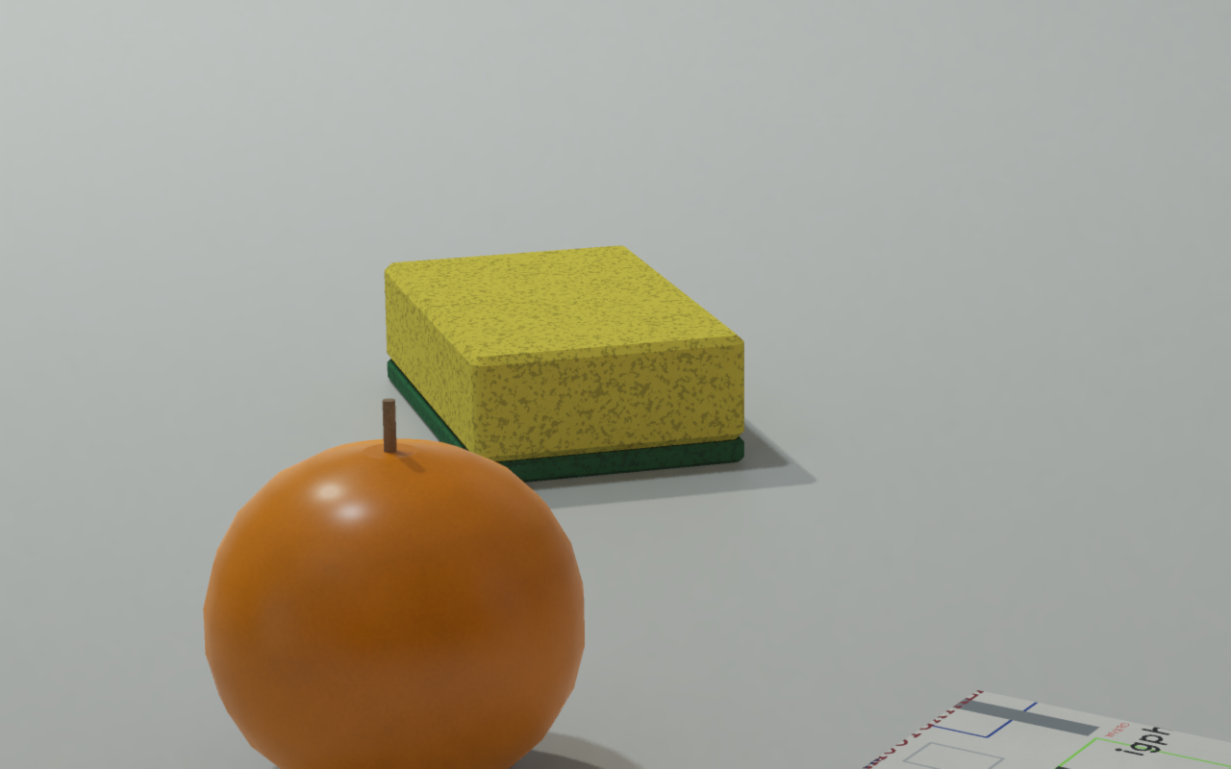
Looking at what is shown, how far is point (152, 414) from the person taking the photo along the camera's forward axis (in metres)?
0.898

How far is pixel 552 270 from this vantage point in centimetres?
91.1

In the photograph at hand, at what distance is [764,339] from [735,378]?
0.129 m

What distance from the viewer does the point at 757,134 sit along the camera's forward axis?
127.0 cm

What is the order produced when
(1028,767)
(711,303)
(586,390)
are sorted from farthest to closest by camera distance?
(711,303) > (586,390) > (1028,767)

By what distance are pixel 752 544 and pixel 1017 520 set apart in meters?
0.068

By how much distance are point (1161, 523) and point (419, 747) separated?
10.15 inches

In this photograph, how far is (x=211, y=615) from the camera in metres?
0.619

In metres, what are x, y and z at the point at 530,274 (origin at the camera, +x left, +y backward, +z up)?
(0.024, -0.906, 0.031)

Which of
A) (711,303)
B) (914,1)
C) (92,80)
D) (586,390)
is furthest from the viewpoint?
(914,1)

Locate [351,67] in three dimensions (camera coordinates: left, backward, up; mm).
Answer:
(115, -1424, 139)

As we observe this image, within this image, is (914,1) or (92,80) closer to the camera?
(92,80)

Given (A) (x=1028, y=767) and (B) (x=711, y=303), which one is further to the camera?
(B) (x=711, y=303)

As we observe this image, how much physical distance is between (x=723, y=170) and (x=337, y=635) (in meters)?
0.626

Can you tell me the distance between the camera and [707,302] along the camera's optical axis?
1.013 metres

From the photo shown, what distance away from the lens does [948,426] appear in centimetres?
87.8

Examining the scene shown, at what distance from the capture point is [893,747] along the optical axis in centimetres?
65.6

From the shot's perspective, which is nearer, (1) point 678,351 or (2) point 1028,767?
(2) point 1028,767

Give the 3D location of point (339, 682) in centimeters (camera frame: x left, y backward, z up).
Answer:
(5.1, -59.9, -5.5)

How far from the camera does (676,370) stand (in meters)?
0.835

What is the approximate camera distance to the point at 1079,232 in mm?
1100

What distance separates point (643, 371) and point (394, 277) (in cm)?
10.7

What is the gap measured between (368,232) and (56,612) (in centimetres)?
38.8
